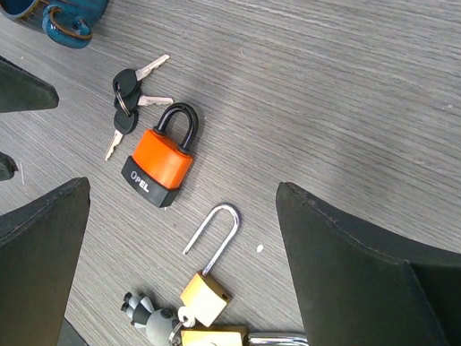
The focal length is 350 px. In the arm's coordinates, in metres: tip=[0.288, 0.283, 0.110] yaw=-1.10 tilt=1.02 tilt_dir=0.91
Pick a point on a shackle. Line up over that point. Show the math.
Shackle: pixel (175, 108)
Going straight down, the gripper lands at: (266, 178)
Offset right in the picture ≈ -0.065 m
Offset up in the picture ≈ 0.047 m
Picture right, in the arm's axes = (cos(yaw), sin(yaw)) = (cos(-1.10), sin(-1.10)) = (0.454, -0.891)
Picture up, in the arm's axes = (-sin(yaw), cos(yaw)) = (0.891, 0.454)
Move = offset right · picture right + offset up · picture up = -0.065 · (0.454, -0.891) + 0.047 · (0.891, 0.454) = (0.012, 0.079) m
Goal = tip + move = (0.288, 0.283) + (0.012, 0.079) = (0.300, 0.362) m
Length of the move = √(0.012² + 0.079²) = 0.080 m
Already lined up (within 0.02 m)? 0.080 ≥ 0.02, so no
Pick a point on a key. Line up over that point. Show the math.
Key: pixel (127, 80)
Going straight down, the gripper lands at: (266, 178)
Offset right in the picture ≈ -0.110 m
Offset up in the picture ≈ 0.073 m
Picture right, in the arm's axes = (cos(yaw), sin(yaw)) = (cos(-1.10), sin(-1.10)) = (0.454, -0.891)
Picture up, in the arm's axes = (-sin(yaw), cos(yaw)) = (0.891, 0.454)
Move = offset right · picture right + offset up · picture up = -0.110 · (0.454, -0.891) + 0.073 · (0.891, 0.454) = (0.015, 0.131) m
Goal = tip + move = (0.288, 0.283) + (0.015, 0.131) = (0.303, 0.414) m
Length of the move = √(0.015² + 0.131²) = 0.132 m
Already lined up (within 0.02 m)? 0.132 ≥ 0.02, so no
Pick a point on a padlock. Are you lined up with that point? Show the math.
Padlock: pixel (155, 171)
Going straight down, the gripper lands at: (266, 178)
Offset right in the picture ≈ -0.074 m
Offset up in the picture ≈ 0.002 m
Picture right, in the arm's axes = (cos(yaw), sin(yaw)) = (cos(-1.10), sin(-1.10)) = (0.454, -0.891)
Picture up, in the arm's axes = (-sin(yaw), cos(yaw)) = (0.891, 0.454)
Move = offset right · picture right + offset up · picture up = -0.074 · (0.454, -0.891) + 0.002 · (0.891, 0.454) = (-0.032, 0.067) m
Goal = tip + move = (0.288, 0.283) + (-0.032, 0.067) = (0.256, 0.350) m
Length of the move = √((-0.032)² + 0.067²) = 0.074 m
Lined up (within 0.02 m)? 0.074 ≥ 0.02, so no
